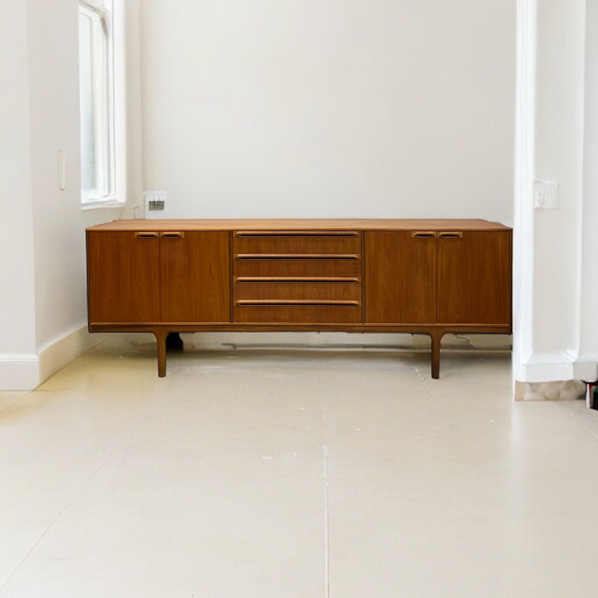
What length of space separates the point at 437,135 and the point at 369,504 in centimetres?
316

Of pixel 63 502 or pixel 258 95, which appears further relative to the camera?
pixel 258 95

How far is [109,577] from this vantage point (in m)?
2.38

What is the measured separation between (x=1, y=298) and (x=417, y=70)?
103 inches

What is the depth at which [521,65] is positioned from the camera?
4.23 metres

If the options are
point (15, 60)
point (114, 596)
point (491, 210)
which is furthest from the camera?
point (491, 210)

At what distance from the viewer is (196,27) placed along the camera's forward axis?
18.7 feet

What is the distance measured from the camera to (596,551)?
2.54m

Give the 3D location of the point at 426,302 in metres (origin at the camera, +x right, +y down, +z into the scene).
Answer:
(0.61, 0.02, 4.79)

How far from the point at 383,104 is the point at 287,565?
12.1 feet

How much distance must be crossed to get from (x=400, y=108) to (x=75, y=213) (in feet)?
6.19

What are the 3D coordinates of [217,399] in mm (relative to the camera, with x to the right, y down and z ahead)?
(-356, 437, 4371)

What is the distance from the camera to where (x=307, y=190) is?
5707 millimetres

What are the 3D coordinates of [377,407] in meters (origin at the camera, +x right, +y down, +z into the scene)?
(0.33, 0.46, 4.21)

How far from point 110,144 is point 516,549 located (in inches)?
154

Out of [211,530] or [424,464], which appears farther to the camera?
[424,464]

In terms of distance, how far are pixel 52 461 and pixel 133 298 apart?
1.54 m

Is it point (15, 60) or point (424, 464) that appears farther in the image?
point (15, 60)

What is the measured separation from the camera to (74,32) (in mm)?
5129

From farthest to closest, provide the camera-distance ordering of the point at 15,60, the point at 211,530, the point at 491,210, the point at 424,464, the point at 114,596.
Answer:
the point at 491,210, the point at 15,60, the point at 424,464, the point at 211,530, the point at 114,596

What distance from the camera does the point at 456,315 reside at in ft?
15.7

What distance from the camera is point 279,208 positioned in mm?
5730

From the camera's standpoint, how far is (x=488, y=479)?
10.4ft
